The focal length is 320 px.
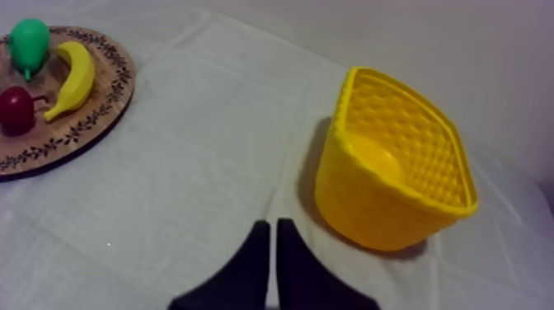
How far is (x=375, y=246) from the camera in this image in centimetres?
33.0

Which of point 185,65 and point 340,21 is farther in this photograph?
point 340,21

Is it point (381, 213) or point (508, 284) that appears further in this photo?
point (508, 284)

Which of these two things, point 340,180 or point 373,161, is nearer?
point 340,180

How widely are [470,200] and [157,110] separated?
376mm

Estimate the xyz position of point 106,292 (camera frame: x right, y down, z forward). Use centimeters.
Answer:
(-14.4, 11.0, 21.3)

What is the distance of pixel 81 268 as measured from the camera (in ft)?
0.709

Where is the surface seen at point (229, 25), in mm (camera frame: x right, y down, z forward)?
(-109, -254, 582)

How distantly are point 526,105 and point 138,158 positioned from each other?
0.757 meters

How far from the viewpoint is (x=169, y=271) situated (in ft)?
0.811

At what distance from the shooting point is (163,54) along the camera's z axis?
45.1cm

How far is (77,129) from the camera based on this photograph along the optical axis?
0.292 m

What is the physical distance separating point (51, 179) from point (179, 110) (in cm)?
17.9

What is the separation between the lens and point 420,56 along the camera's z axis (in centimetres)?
57.9

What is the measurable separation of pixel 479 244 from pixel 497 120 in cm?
34.9

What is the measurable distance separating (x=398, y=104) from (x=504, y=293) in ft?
1.075

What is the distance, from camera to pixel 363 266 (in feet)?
1.052

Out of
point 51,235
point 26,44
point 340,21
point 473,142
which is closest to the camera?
point 51,235

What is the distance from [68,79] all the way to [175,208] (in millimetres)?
205

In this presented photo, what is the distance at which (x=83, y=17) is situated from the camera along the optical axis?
17.93 inches

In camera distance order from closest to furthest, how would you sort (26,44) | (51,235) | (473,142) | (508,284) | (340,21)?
(51,235) < (26,44) < (508,284) < (340,21) < (473,142)

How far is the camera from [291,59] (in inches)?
22.28

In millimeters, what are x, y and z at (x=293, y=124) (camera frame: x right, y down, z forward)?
(10, -43, 441)
